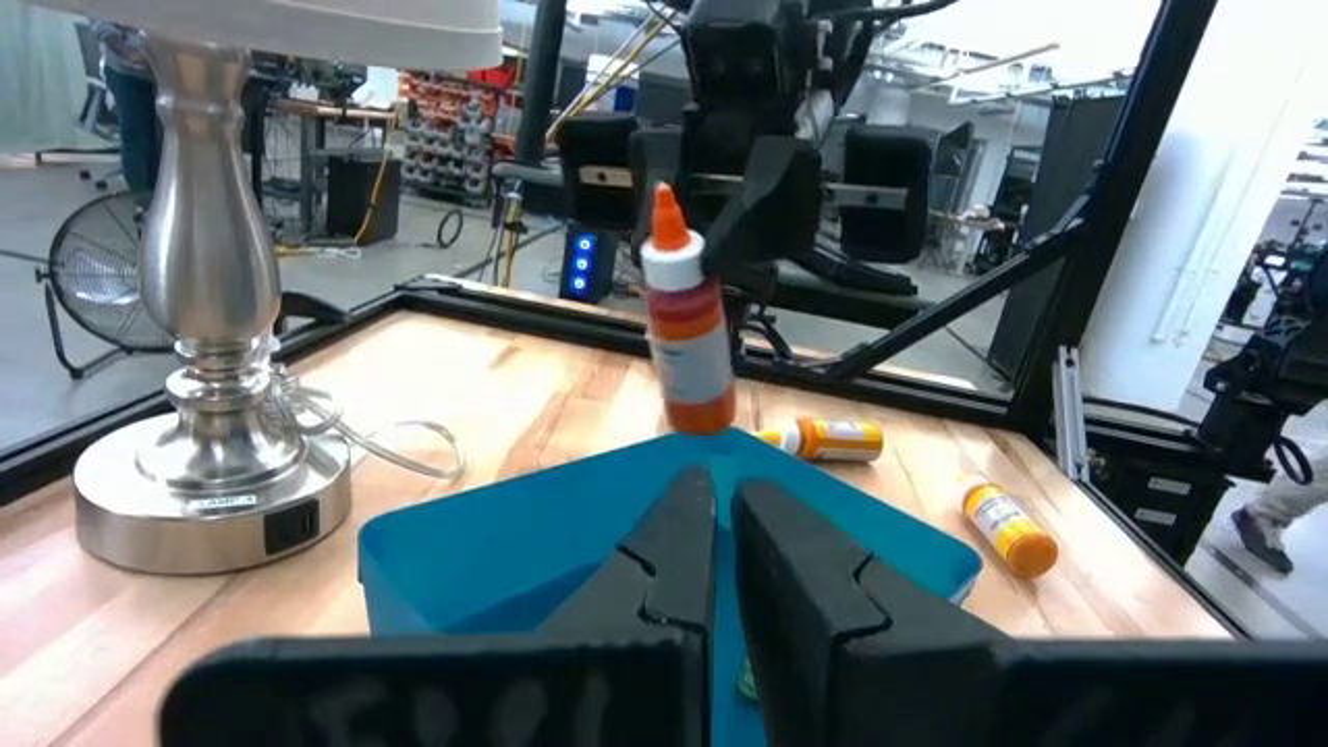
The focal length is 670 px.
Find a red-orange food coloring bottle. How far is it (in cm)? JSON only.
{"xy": [689, 330], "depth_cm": 25.6}
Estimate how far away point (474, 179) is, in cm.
462.4
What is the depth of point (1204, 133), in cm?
288.7
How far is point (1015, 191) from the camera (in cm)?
410.8
